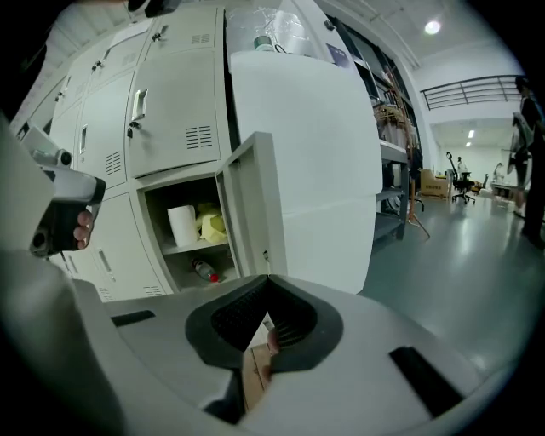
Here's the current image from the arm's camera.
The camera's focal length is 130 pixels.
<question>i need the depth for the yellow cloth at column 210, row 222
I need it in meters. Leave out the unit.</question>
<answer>0.398</answer>
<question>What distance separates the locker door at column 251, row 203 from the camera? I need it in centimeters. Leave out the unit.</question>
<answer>19.3</answer>
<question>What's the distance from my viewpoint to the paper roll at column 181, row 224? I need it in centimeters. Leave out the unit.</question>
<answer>38.1</answer>
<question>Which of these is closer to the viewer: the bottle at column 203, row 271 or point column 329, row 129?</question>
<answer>point column 329, row 129</answer>
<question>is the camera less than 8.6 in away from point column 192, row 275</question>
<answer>no</answer>
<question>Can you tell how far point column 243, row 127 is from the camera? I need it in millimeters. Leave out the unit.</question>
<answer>281</answer>
